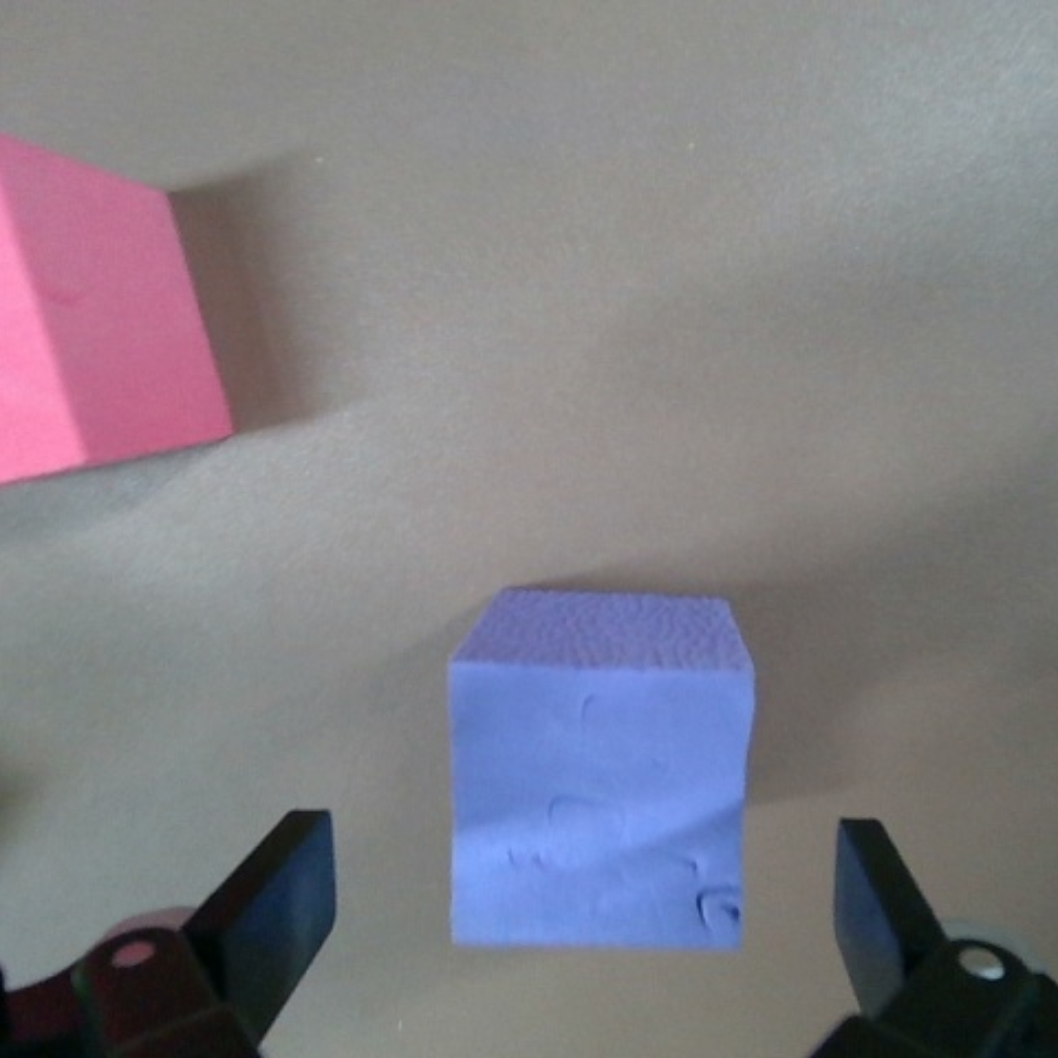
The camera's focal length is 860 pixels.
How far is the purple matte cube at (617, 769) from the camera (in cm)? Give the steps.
Physical span ≈ 5.7 cm
Opposite edges: (451, 767), (746, 771)
Span in pixels = sqrt((746 - 451)^2 + (771 - 767)^2) = 295 px
Distance from the camera = focal length * physical span / span in pixels = 860 * 5.7 / 295 = 16.6 cm
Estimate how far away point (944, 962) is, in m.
0.106
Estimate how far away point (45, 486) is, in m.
0.218
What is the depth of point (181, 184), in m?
0.203
